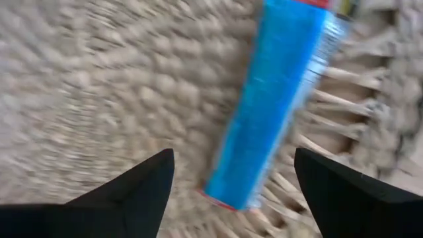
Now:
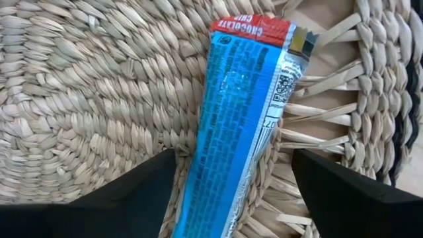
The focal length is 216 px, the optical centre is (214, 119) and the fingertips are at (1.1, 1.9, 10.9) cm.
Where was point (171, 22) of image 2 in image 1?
out of view
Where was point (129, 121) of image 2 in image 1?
[179, 76]
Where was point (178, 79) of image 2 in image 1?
[228, 38]
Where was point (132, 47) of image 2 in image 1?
[190, 5]
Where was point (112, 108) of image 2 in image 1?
[165, 64]
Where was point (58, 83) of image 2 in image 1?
[120, 39]
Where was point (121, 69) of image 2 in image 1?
[179, 27]
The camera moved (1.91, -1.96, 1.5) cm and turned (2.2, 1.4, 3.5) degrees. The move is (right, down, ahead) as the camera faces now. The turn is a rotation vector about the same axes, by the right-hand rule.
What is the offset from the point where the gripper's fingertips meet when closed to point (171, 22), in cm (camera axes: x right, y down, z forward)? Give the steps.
In image 1: out of view, so can't triangulate
Estimated depth ≈ 9.2 cm
Right of the camera = (x − centre x) × depth ÷ focal length = (171 − 214) × 9.2 ÷ 216 = -1.8 cm
Down from the camera = (y − centre y) × depth ÷ focal length = (22 − 119) × 9.2 ÷ 216 = -4.1 cm
Offset = (right, down, depth) − fingertips = (-1.8, -4.1, 9.2) − (1.1, 1.9, 10.9) = (-2.9, -6.0, -1.7) cm
Between the fingers? no
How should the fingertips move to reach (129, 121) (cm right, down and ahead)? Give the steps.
In image 1: (179, 76)
Lens distortion: small
Corrected for the turn = (179, 76) rotated by (-2.2, -1.4, -3.5) degrees = (172, 87)
Disparity in x = 172 − 129 = 43 px
Pixels from centre = 172 − 214 = -42 px
Depth = (focal length × move right − pixels from centre × move ahead) ÷ disparity = (216 × 1.91 − (-42) × 1.5) ÷ 43 = (412.56 − (-63)) ÷ 43 = 475.56 ÷ 43 = 11.1 cm
Right of the camera = (x − centre x) × depth ÷ focal length = (129 − 214) × 11.1 ÷ 216 = -4.4 cm
Down from the camera = (y − centre y) × depth ÷ focal length = (121 − 119) × 11.1 ÷ 216 = 0.1 cm
Offset = (right, down, depth) − fingertips = (-4.4, 0.1, 11.1) − (1.1, 1.9, 10.9) = (-5.5, -1.8, 0.2) cm
Between the fingers? no
